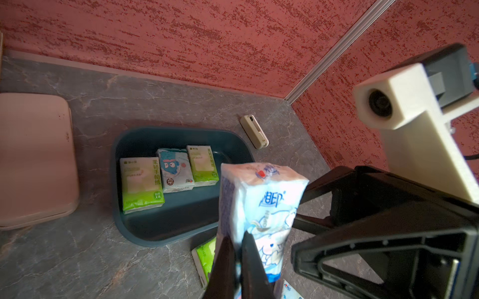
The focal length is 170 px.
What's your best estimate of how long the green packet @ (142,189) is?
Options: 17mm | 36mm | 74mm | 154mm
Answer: 74mm
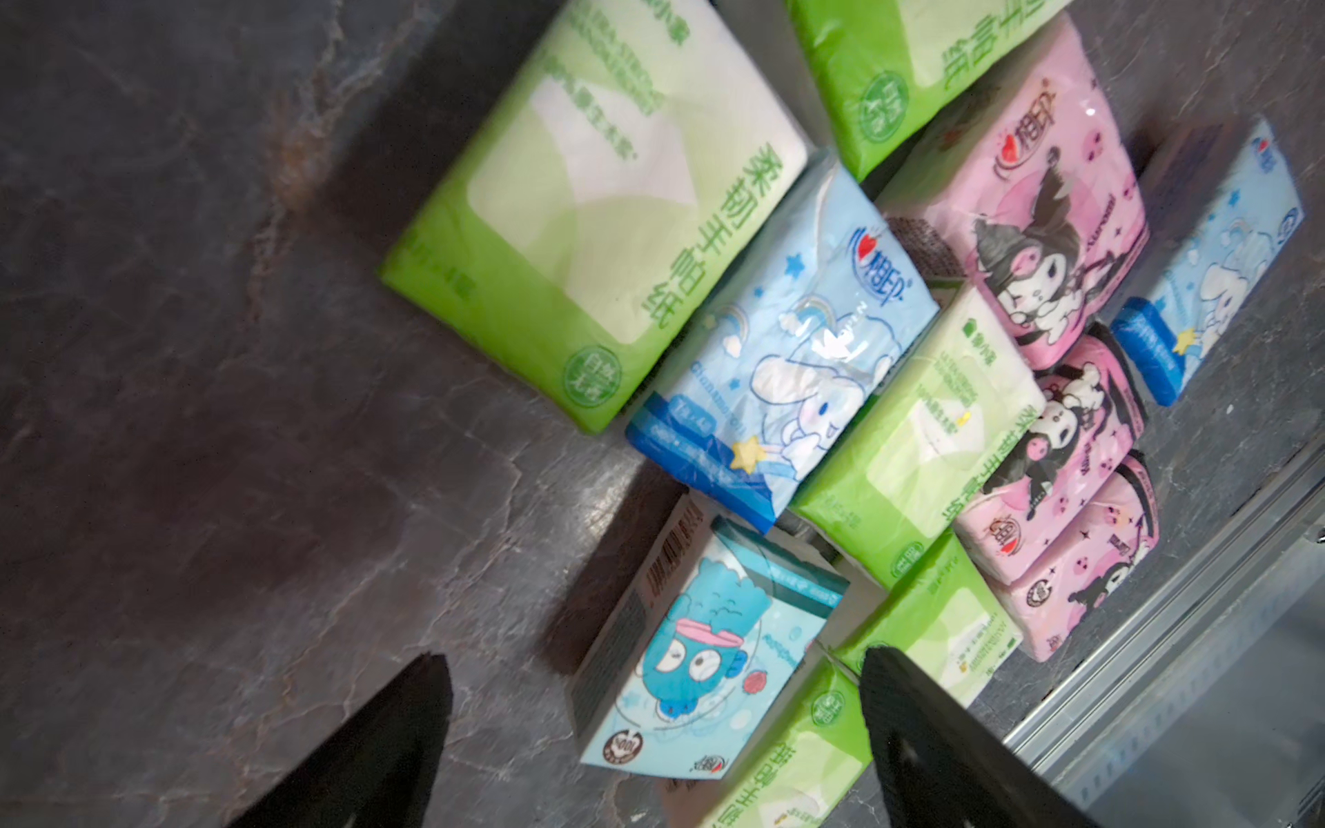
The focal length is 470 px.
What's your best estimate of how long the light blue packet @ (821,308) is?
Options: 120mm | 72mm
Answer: 72mm
